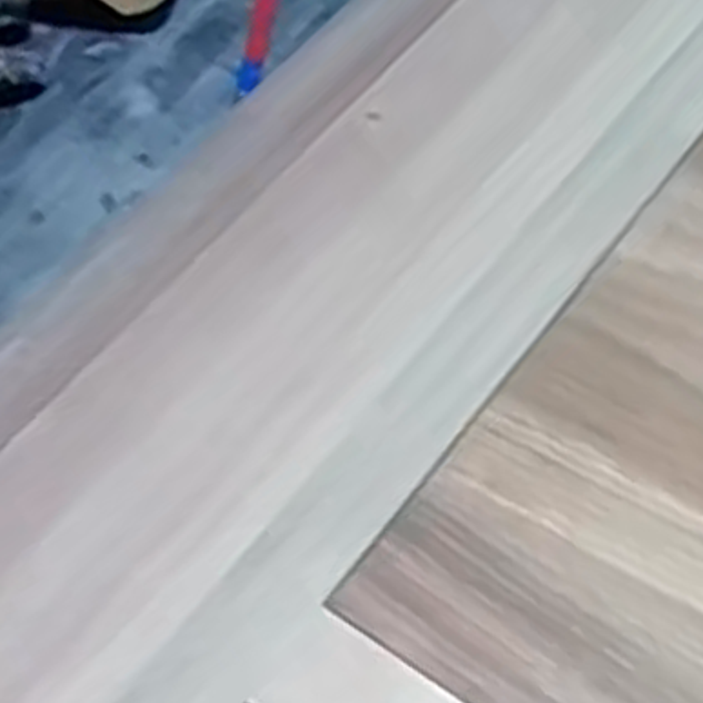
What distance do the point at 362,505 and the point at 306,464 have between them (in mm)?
32

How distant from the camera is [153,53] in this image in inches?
25.86

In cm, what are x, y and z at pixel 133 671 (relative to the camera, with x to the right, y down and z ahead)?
(-7.6, 11.2, 44.8)

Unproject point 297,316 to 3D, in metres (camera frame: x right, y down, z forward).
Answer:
(-0.023, -0.014, 0.533)

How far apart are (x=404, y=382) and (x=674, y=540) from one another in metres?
0.12

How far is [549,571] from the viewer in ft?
1.51

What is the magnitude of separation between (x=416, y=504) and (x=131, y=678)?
0.390 ft

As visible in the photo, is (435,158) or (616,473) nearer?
(616,473)

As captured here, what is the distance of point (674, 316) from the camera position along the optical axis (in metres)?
0.51

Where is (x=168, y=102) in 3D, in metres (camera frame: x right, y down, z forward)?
(-0.091, -0.124, 0.638)

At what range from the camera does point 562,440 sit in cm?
48.1

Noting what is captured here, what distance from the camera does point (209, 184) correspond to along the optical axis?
572 millimetres

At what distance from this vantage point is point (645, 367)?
1.618ft

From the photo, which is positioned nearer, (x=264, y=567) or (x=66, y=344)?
(x=264, y=567)

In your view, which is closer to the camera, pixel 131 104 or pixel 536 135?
pixel 536 135

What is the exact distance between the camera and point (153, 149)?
2.064 ft

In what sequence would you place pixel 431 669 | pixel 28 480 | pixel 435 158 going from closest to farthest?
pixel 431 669
pixel 28 480
pixel 435 158

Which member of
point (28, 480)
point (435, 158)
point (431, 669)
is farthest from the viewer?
point (435, 158)

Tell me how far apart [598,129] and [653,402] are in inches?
5.86

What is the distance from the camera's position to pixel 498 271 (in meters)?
0.53

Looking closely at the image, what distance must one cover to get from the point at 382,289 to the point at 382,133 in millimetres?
87

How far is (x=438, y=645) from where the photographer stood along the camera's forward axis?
0.44 metres

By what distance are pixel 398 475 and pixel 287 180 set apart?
161 mm
